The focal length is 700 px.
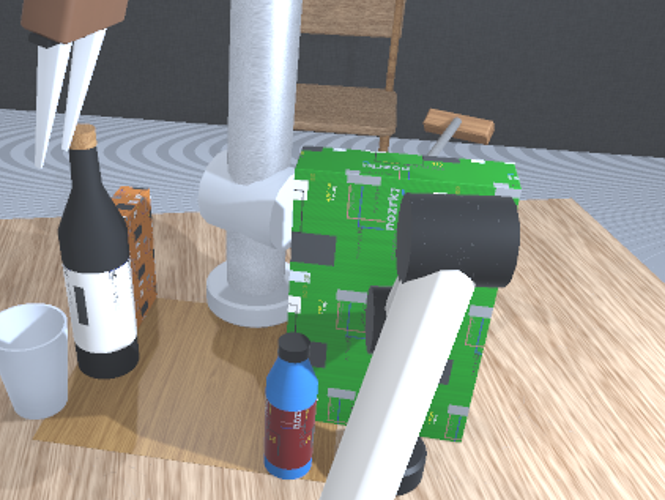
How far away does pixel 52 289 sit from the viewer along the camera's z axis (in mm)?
968

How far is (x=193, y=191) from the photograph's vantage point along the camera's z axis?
114.12 inches

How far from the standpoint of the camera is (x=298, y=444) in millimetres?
687

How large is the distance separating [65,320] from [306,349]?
27.9cm

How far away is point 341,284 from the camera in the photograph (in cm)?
69.3

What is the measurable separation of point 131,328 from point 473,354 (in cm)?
38.6

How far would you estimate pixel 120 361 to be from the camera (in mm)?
811

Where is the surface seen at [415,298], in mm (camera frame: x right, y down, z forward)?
(52, 32, 464)

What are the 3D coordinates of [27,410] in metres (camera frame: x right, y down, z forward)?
(-0.336, 0.178, 0.737)

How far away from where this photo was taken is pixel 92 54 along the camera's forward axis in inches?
22.46

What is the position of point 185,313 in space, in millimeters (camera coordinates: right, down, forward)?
(-201, 87, 943)

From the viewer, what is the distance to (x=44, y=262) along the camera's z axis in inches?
40.44

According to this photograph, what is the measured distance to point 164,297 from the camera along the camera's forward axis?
973 mm

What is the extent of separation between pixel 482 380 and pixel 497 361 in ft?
0.15

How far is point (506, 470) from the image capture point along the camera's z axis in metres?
0.75
